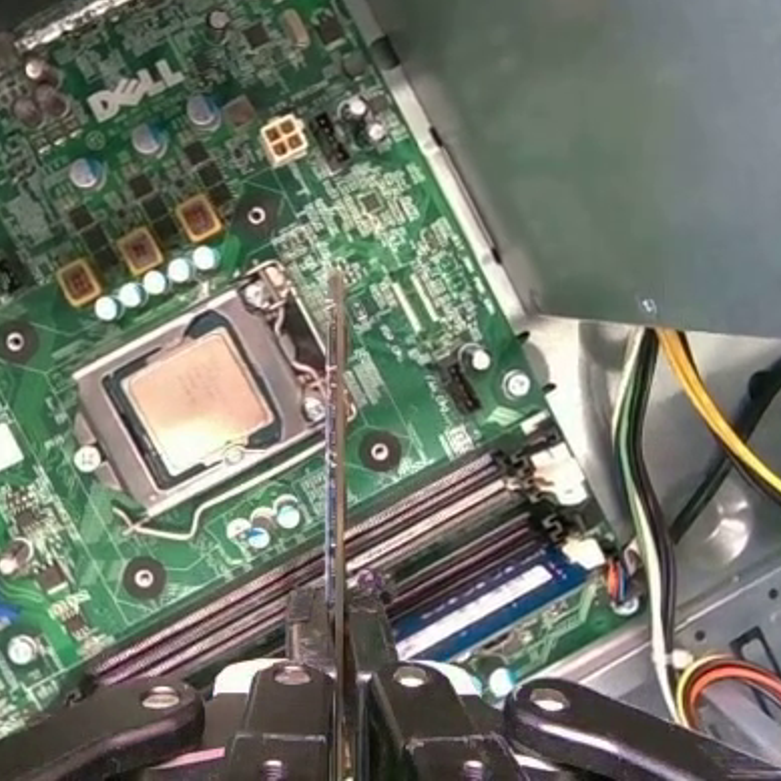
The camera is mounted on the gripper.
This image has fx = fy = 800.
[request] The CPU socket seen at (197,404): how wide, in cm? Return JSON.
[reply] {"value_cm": 4.6}
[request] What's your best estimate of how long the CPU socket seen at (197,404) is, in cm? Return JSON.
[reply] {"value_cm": 6.7}
